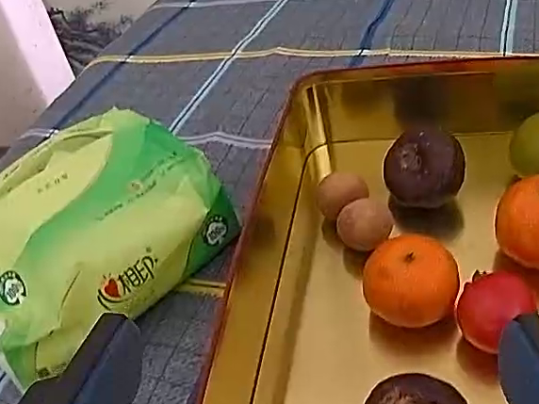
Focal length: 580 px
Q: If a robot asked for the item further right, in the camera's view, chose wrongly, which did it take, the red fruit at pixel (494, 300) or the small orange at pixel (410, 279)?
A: the small orange
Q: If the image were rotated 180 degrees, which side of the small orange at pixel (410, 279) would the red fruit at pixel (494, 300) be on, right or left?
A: left
